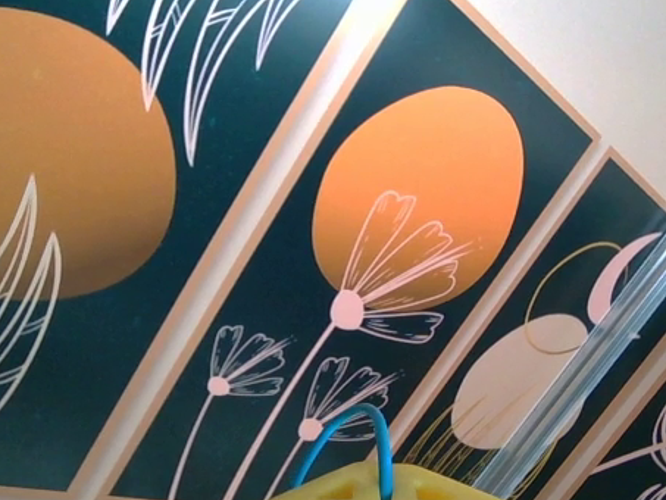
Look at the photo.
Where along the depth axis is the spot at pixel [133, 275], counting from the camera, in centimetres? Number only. 52.8
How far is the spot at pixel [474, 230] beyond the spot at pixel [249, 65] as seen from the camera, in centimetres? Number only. 18.0
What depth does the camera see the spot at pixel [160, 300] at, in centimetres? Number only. 54.9
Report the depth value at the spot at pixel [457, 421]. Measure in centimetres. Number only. 82.5
